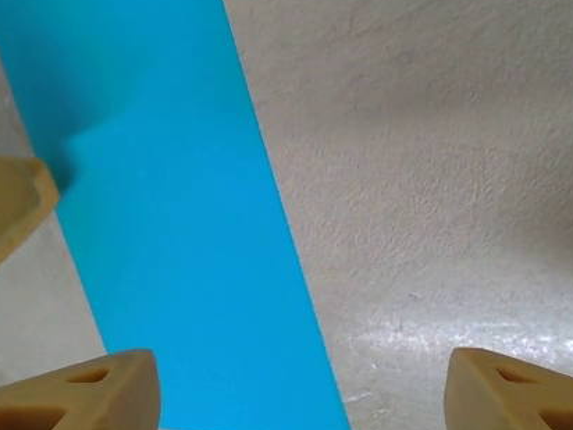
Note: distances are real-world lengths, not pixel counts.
est. distance the point at (385, 290) to the point at (98, 305) - 0.12m.
est. distance the point at (301, 169) to the point at (557, 192) - 0.06m.
est. distance the point at (427, 394) to the point at (102, 320) - 0.13m.
depth to the point at (427, 394) - 0.14m.
the point at (349, 233) range from camera - 0.13m.
